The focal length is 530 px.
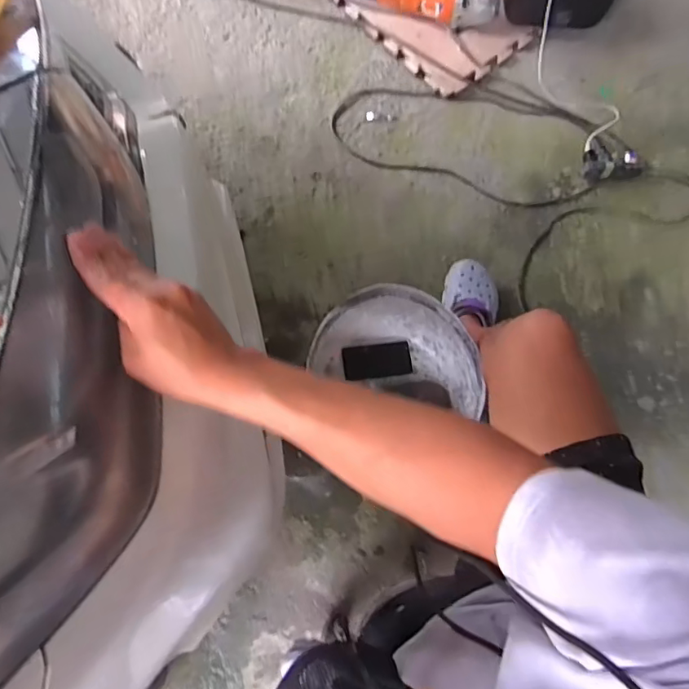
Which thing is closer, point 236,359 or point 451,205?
point 236,359

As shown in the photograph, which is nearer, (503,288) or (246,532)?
(246,532)

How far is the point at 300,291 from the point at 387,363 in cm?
31.0

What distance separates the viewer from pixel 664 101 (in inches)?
57.47

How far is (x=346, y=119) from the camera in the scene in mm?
1358

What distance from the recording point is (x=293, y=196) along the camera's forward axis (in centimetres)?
131.2

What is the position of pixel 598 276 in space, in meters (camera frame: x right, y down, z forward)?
(0.597, -0.159, 1.238)

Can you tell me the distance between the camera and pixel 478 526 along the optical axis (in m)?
0.415

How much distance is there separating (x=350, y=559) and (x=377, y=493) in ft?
2.275

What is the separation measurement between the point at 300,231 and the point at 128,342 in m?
0.919

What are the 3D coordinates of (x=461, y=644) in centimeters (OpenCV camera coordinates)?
(10.7, 27.3, 48.1)

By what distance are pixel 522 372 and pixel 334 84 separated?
1081 millimetres

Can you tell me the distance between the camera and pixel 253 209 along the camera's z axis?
4.271 ft

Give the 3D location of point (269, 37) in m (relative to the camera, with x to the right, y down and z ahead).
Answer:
(-0.206, -0.844, 1.448)

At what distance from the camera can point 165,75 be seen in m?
1.388

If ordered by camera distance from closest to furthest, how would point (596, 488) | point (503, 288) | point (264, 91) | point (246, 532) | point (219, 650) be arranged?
point (596, 488) < point (246, 532) < point (219, 650) < point (503, 288) < point (264, 91)

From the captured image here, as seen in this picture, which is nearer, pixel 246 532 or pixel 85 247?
pixel 85 247

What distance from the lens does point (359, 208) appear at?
4.267 ft

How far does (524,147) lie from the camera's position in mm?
1297

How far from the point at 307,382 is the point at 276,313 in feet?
2.609

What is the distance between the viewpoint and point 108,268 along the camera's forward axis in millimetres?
418

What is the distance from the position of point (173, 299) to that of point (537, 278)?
101.5 centimetres

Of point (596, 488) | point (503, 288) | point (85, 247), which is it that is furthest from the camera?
point (503, 288)
